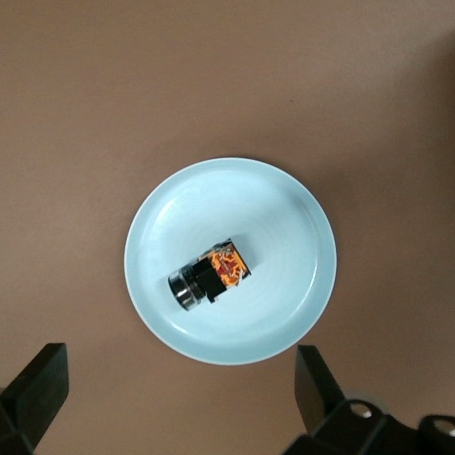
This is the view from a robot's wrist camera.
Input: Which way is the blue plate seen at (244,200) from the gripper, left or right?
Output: right
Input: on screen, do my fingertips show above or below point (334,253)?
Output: below
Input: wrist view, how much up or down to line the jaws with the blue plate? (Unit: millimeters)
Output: 63 mm up
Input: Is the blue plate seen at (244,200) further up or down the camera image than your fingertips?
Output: up
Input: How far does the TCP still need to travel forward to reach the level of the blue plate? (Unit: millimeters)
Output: 184 mm
